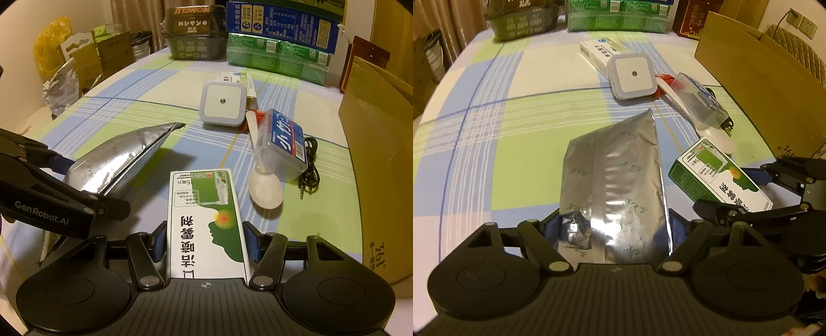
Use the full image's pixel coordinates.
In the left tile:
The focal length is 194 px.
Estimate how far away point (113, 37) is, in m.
0.883
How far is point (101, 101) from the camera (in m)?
0.363
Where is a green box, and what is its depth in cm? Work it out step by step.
Location: (206, 214)
Endpoints: (167, 226), (242, 226)
Size in pixels = 242 − 167 = 75 px
True size ≈ 4.9 cm
Depth = focal length × true size / size in pixels = 194 × 4.9 / 75 = 12.7 cm
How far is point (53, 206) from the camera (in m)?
0.075
